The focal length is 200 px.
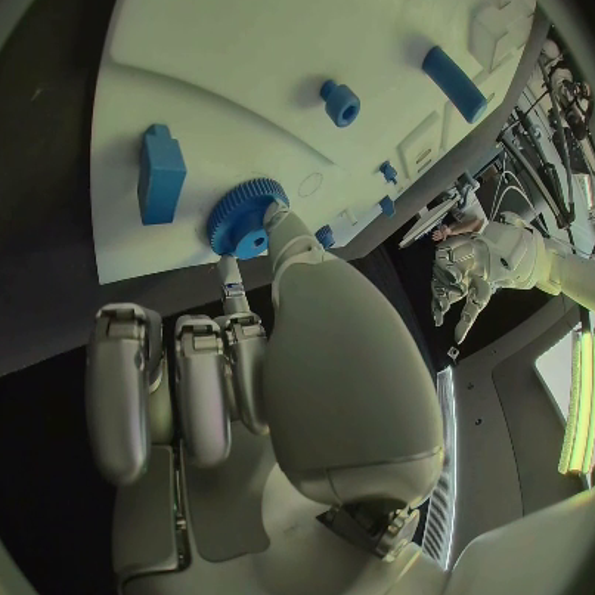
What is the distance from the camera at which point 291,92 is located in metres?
0.062

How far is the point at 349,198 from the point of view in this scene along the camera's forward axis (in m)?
0.216

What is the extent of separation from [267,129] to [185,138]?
0.041m

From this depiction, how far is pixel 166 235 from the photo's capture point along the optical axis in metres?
0.106

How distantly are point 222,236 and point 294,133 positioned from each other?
0.231ft

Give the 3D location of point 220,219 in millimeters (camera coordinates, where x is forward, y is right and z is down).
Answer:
(112, -47, -39)

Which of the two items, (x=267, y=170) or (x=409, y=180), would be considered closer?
(x=267, y=170)

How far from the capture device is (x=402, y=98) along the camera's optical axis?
95 millimetres

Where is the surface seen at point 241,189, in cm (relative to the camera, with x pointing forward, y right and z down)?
(10.9, -3.3, -5.2)

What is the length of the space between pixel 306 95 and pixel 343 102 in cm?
1.6

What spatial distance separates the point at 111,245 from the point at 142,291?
66 mm

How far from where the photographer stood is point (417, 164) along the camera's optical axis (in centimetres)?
21.3

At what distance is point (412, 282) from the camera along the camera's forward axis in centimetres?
233.9

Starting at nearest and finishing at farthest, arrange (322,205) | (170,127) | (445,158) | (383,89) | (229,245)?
(170,127)
(383,89)
(229,245)
(322,205)
(445,158)

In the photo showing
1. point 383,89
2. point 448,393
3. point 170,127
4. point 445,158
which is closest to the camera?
point 170,127

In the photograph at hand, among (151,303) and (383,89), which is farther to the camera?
(151,303)

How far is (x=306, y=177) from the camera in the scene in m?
0.140

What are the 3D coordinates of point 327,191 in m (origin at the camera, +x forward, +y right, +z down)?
(0.174, 0.028, -0.079)

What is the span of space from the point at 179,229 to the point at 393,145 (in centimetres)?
19.8

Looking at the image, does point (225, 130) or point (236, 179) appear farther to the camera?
point (236, 179)

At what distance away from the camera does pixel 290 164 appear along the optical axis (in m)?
0.118

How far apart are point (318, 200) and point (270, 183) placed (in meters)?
0.074

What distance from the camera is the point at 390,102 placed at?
0.095 m
